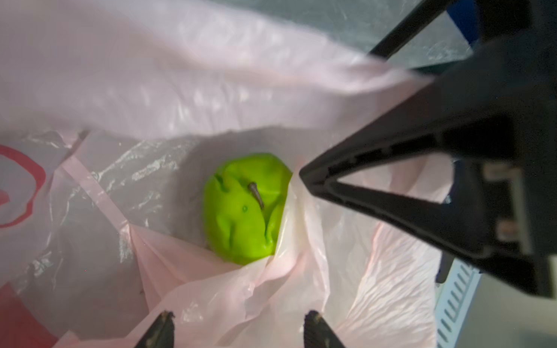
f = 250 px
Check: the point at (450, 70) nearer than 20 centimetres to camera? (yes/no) Yes.
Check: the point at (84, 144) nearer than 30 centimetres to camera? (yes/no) Yes.
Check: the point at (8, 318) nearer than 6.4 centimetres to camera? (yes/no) No.
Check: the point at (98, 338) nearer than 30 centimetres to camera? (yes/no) Yes.
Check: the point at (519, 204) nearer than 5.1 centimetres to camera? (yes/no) No.
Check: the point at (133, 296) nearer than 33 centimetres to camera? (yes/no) Yes.
